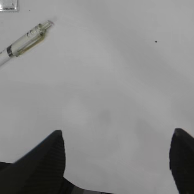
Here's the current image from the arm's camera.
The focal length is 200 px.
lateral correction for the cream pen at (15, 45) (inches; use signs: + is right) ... -4.5
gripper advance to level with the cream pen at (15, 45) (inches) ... 5.8
